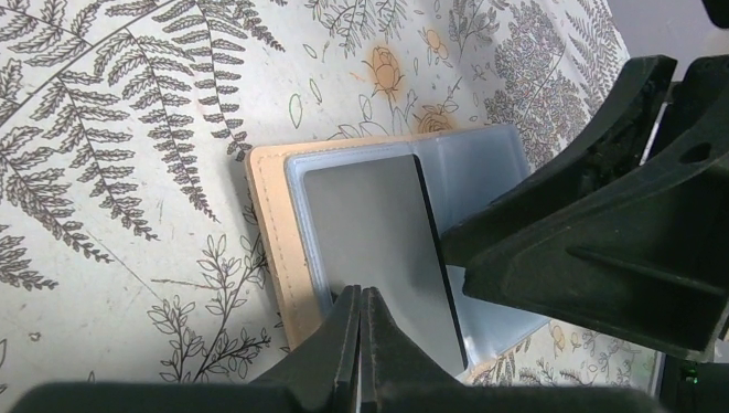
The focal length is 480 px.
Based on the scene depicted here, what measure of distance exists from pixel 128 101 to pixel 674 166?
15.9 cm

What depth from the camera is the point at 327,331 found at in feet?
0.331

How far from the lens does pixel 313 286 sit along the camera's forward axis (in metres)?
0.147

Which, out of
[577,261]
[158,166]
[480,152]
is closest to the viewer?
[158,166]

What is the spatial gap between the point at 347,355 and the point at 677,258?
12.8 cm

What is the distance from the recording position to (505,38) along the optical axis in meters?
0.286

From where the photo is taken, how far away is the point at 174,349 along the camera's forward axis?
0.395 ft

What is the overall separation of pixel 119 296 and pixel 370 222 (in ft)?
0.268

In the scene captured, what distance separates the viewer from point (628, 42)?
1.653ft

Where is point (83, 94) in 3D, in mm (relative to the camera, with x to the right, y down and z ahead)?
(-70, -28, 120)

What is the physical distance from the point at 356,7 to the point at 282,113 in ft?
0.222

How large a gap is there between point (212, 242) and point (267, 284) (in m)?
0.021

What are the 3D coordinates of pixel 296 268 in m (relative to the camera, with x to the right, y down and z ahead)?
(-0.021, 0.019, 0.143)

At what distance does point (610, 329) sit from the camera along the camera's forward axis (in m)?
0.152

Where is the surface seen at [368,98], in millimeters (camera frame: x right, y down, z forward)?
(2, -43, 192)

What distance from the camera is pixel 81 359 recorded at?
106mm

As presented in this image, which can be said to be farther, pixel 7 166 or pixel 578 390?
pixel 7 166

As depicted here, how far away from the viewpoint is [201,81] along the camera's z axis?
0.471 feet

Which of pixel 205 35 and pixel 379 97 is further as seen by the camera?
pixel 379 97

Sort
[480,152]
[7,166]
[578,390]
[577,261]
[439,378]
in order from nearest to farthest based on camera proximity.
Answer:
[578,390] < [439,378] < [7,166] < [577,261] < [480,152]

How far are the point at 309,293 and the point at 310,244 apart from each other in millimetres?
15

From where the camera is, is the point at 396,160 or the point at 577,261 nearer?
the point at 577,261

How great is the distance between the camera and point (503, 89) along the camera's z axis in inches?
10.61
